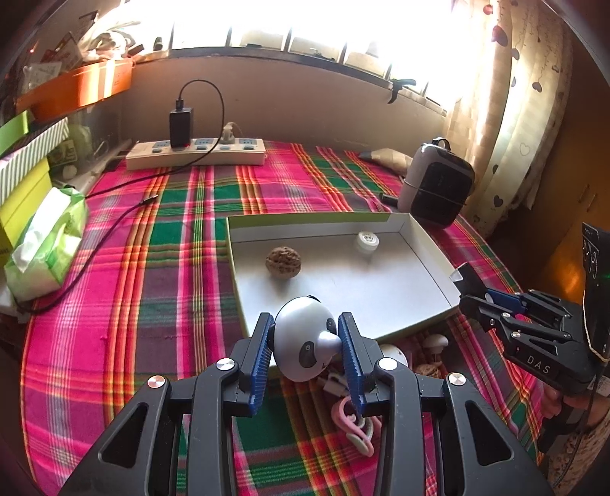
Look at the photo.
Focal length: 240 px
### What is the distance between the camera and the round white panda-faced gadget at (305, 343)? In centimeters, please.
approx. 10.3 cm

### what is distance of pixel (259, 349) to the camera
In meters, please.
approx. 0.088 m

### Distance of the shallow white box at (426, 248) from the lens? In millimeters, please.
approx. 280 mm

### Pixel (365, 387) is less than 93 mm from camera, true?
yes

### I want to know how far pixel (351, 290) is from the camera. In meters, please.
approx. 0.231 m

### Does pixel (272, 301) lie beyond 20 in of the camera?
no

